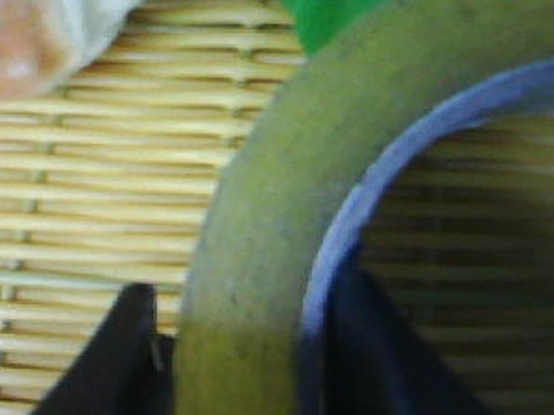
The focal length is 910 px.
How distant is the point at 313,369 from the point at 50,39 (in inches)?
2.74

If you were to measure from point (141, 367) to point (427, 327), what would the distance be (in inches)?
3.07

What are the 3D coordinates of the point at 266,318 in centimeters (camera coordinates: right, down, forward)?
(-0.1, 1.2, 10.2)

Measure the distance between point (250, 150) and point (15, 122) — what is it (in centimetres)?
8.1

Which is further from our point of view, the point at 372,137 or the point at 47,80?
the point at 47,80

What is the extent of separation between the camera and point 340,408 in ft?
0.354

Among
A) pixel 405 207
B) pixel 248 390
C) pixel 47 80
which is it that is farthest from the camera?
pixel 405 207

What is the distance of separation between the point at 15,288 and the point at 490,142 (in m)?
0.090

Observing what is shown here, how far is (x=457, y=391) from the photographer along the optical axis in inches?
3.46

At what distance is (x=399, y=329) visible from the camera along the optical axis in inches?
3.91

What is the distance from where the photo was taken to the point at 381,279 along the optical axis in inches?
6.41

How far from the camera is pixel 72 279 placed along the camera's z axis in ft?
0.547

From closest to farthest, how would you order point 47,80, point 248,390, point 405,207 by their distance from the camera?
1. point 248,390
2. point 47,80
3. point 405,207

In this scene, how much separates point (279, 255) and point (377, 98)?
21 millimetres

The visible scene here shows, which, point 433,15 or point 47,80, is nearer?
point 433,15

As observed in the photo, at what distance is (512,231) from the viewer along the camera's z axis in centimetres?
16.3

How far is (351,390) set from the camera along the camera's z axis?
0.100 m

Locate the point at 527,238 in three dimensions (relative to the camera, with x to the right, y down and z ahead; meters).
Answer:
(0.043, 0.005, 0.163)

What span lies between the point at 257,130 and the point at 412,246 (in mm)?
67

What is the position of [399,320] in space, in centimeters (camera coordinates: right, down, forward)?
(1.3, 1.2, 10.2)

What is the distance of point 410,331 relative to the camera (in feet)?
0.325

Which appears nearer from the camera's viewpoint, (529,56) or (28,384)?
(529,56)

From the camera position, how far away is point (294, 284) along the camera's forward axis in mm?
102
